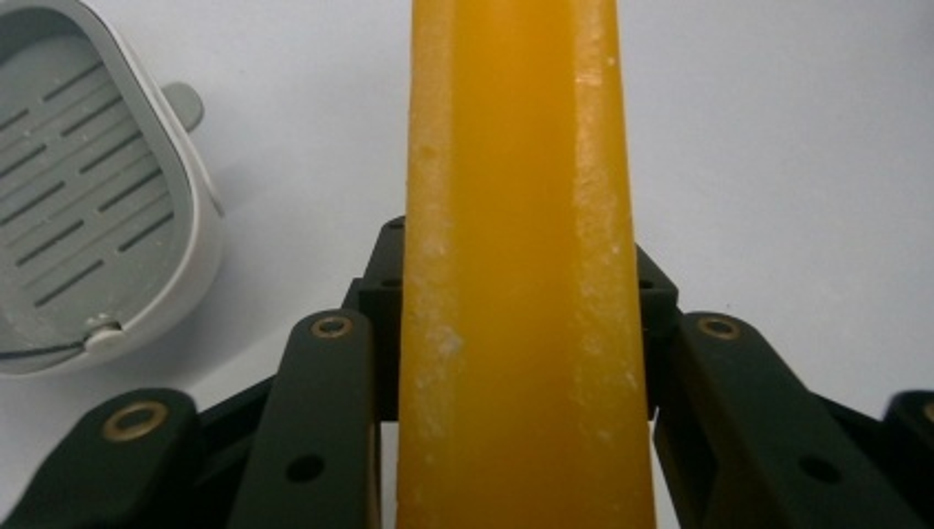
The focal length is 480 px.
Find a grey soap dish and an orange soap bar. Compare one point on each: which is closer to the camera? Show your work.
Grey soap dish: at (75, 188), depth ≈ 16.0 cm
Orange soap bar: at (518, 265), depth ≈ 7.2 cm
Compare the depths: 7.2 < 16.0
Closer: orange soap bar
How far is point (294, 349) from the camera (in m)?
0.07
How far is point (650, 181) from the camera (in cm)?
22.7
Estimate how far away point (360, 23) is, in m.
0.23
